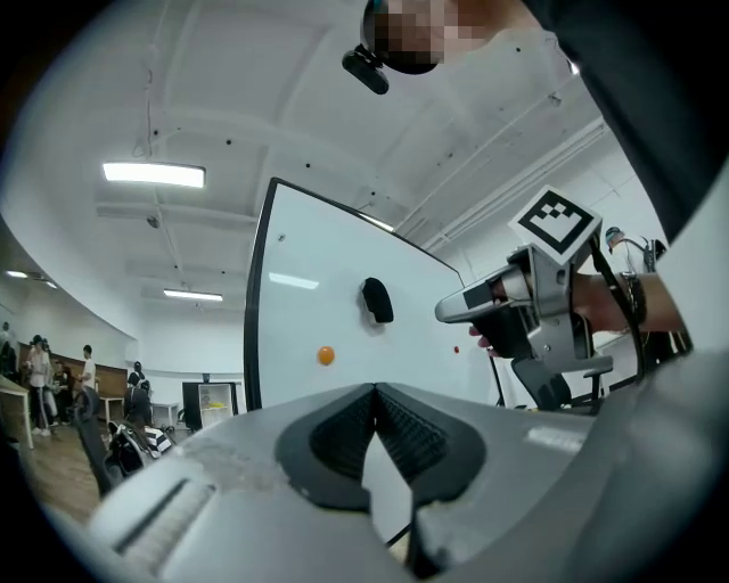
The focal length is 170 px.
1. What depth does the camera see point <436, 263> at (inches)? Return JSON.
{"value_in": 35.8}
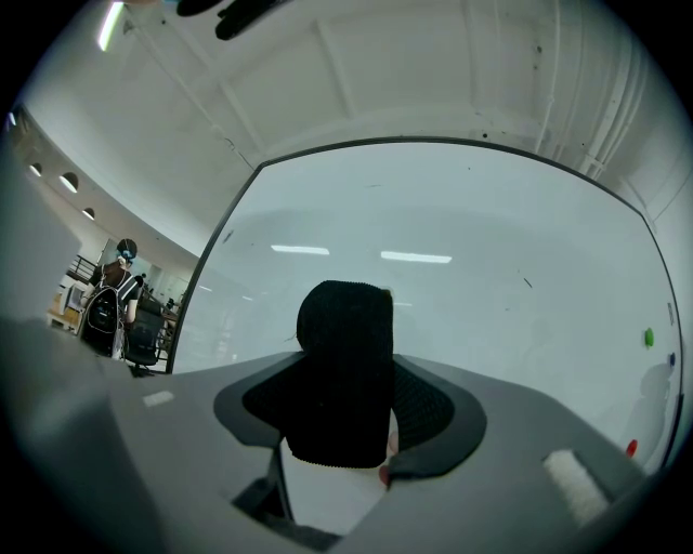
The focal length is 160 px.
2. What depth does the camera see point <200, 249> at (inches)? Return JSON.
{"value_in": 106.3}
